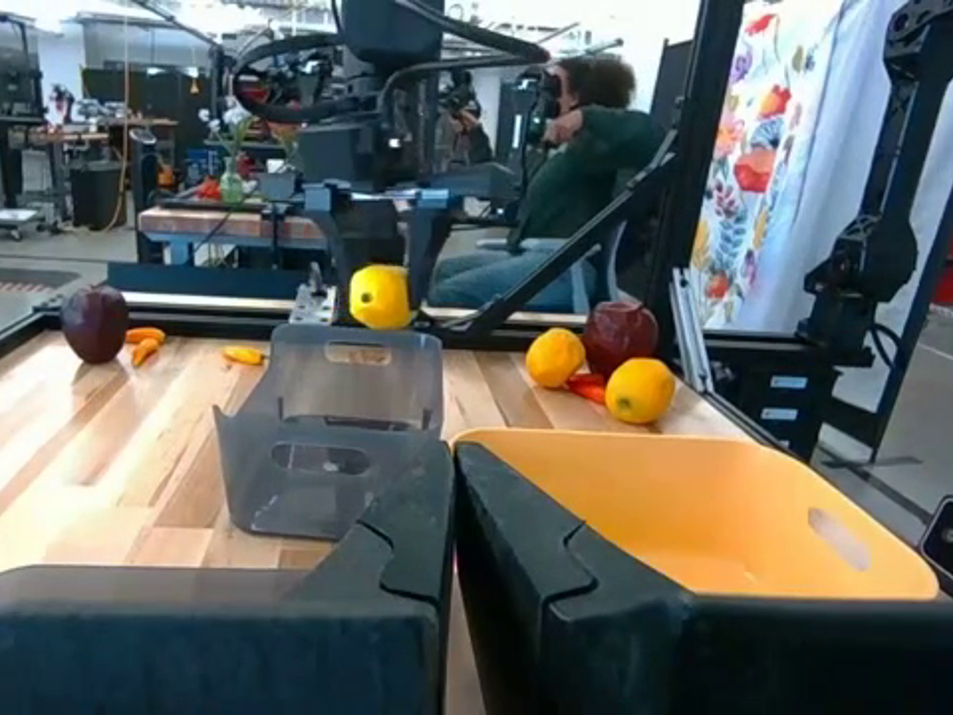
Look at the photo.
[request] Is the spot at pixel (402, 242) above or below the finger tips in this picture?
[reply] above
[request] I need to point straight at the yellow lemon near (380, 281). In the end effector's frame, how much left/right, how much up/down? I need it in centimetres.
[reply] 2.5 cm to the left, then 4.5 cm down
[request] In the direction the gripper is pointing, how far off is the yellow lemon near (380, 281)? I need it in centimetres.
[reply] ~35.1 cm
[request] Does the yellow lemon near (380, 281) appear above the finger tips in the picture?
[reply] yes
